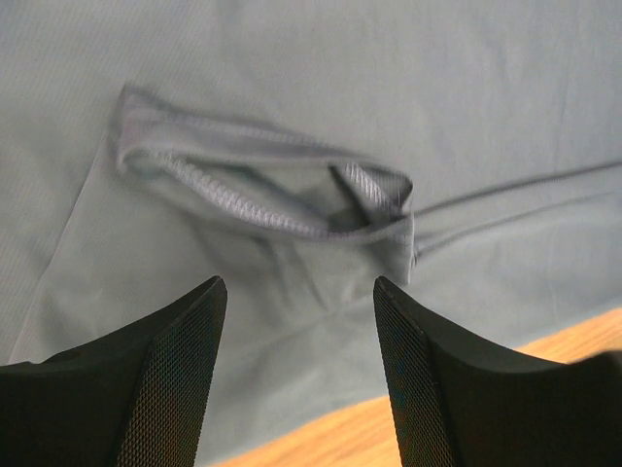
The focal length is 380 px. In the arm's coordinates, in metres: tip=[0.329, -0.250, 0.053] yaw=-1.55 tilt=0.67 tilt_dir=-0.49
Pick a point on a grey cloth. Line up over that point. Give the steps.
Grey cloth: at (484, 99)
Going straight down, the gripper lands at: (271, 254)
Error right in the picture ≈ 0.118 m
Error up in the picture ≈ 0.072 m
Picture right, in the arm's axes = (cos(yaw), sin(yaw)) = (cos(-1.55), sin(-1.55)) = (0.021, -1.000)
Picture up, in the arm's axes = (-sin(yaw), cos(yaw)) = (1.000, 0.021)
Move = error right × picture right + error up × picture up = 0.118 × (0.021, -1.000) + 0.072 × (1.000, 0.021) = (0.074, -0.116) m
Target = tip + move = (0.329, -0.250) + (0.074, -0.116) = (0.403, -0.366) m
Length of the move = √(0.074² + (-0.116)²) = 0.138 m
Lined up already (within 0.02 m)? 0.138 ≥ 0.02, so no
